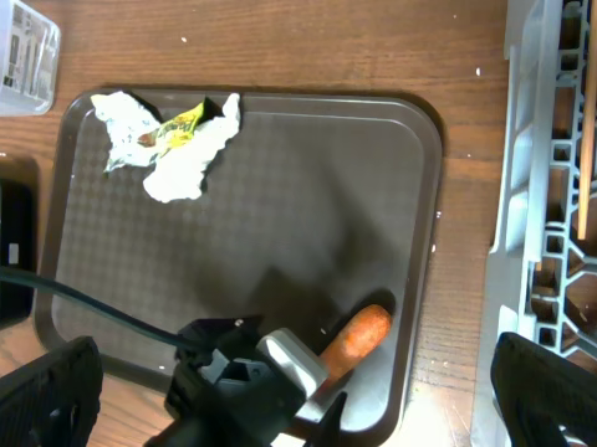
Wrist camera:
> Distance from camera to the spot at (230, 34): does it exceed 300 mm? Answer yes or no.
yes
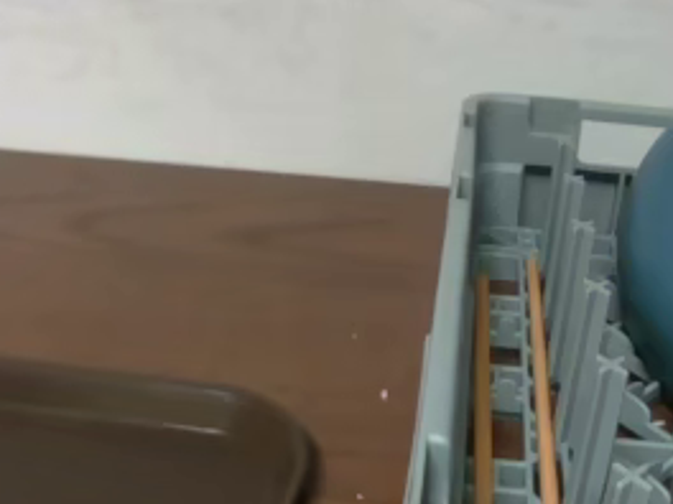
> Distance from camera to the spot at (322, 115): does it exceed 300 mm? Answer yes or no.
yes
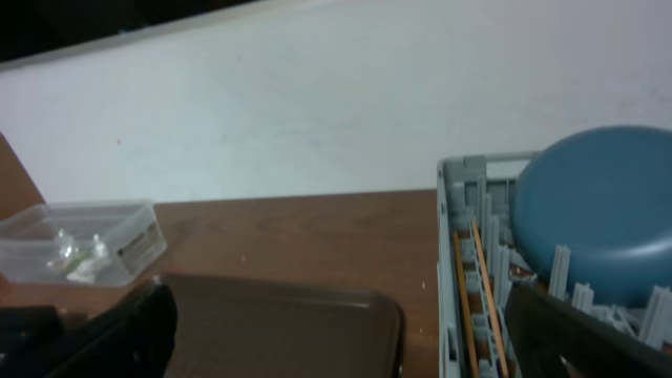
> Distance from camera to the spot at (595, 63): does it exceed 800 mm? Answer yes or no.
no
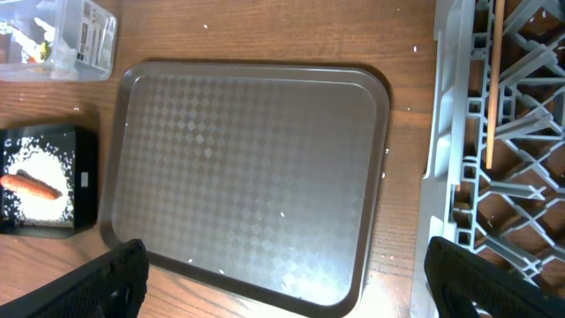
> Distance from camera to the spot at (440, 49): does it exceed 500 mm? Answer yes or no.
no
